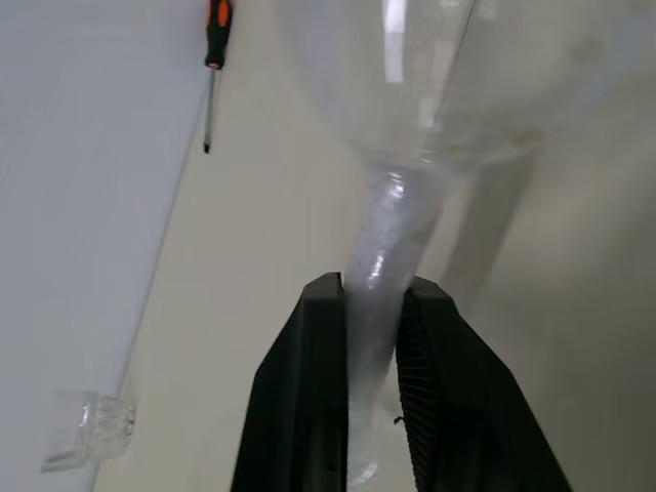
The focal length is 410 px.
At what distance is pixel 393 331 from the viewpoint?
83mm

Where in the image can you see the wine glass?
(450,71)

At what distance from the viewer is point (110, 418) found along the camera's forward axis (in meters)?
0.43

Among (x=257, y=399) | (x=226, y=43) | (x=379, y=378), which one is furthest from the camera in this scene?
(x=226, y=43)

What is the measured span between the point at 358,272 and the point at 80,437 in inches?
18.39

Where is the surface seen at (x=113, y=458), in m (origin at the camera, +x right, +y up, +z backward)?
(-0.226, -0.226, -0.427)

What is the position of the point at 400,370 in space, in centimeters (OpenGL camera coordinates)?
(1.5, -2.5, -8.1)

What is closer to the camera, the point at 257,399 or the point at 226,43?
the point at 257,399

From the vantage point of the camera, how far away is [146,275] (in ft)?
1.57

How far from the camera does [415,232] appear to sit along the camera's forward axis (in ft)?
0.27

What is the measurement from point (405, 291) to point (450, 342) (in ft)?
0.05

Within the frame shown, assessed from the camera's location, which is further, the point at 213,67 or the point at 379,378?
the point at 213,67

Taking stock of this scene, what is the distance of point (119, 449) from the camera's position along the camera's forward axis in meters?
0.42

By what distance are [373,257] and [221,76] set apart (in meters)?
0.37

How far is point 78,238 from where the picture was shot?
448 mm

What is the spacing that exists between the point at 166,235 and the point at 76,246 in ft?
0.34

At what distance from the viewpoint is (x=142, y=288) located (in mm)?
480

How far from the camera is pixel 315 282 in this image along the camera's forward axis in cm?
8.8
